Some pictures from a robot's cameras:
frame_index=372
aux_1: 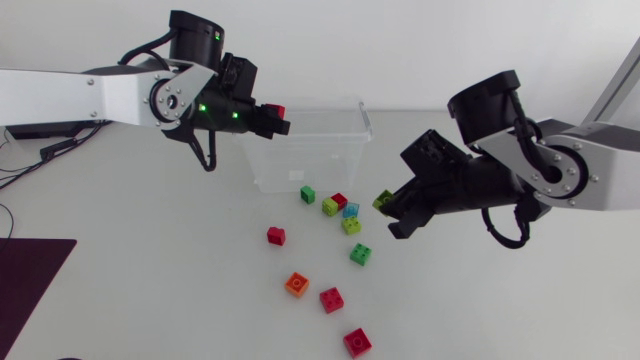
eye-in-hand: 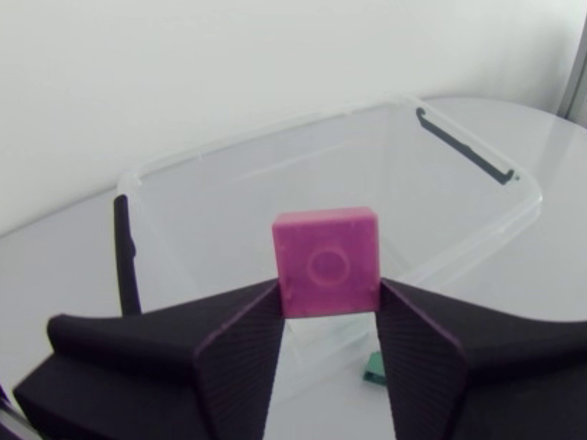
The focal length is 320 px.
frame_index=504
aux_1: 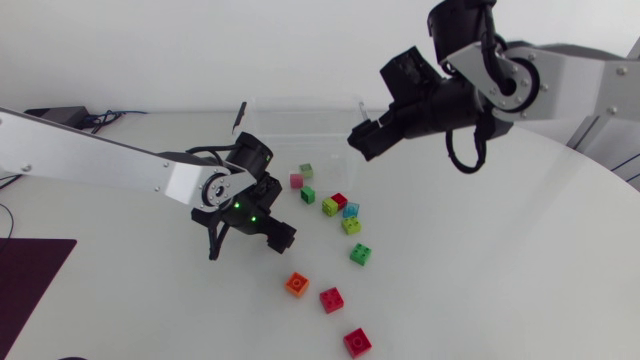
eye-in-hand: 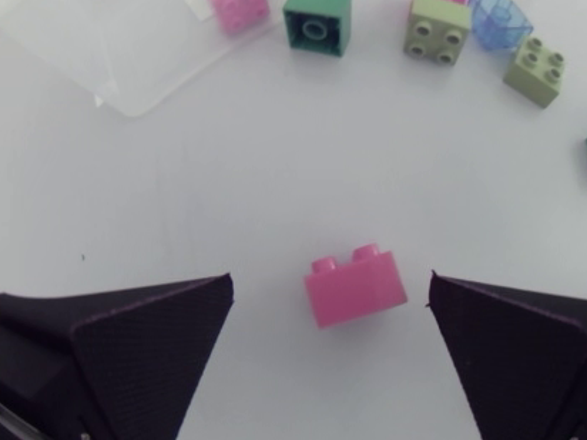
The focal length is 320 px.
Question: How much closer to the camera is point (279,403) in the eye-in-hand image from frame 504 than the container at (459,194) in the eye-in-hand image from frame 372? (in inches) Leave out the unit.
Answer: 6.0

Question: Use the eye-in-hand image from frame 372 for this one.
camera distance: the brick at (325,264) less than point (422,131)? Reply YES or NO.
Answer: YES.

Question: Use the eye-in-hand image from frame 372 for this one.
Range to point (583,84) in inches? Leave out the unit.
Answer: 21.3

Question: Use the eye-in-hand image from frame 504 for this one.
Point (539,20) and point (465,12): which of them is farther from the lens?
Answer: point (539,20)

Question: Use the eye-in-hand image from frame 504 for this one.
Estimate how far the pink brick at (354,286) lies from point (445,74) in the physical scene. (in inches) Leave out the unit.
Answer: 5.0

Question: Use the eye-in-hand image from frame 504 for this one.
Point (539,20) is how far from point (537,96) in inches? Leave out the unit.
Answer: 3.4

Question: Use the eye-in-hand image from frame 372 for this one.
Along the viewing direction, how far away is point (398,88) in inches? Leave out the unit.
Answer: 25.1

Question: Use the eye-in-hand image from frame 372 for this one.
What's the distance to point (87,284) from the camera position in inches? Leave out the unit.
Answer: 14.6

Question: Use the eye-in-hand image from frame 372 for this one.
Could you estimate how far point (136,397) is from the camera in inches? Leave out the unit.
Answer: 1.5

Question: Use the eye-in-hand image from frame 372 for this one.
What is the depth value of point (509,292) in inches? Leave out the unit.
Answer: 12.5

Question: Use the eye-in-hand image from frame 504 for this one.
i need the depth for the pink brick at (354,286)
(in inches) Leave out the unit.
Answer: 4.2

